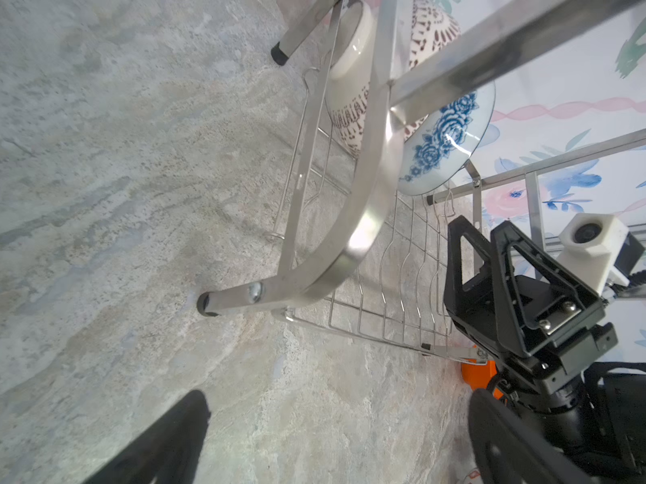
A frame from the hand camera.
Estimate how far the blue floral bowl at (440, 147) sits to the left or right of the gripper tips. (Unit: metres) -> 0.078 m to the right
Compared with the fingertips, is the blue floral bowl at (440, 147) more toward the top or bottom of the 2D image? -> top
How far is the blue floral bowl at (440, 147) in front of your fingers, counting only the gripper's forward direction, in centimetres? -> 15.7 cm
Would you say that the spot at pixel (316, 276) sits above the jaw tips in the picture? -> yes
